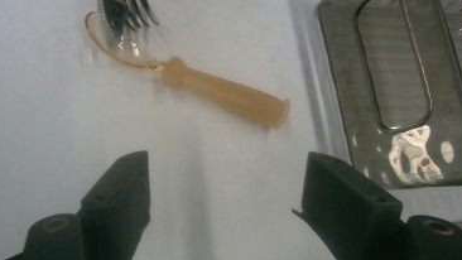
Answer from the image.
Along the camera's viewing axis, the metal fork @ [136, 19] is 6.9 inches out.
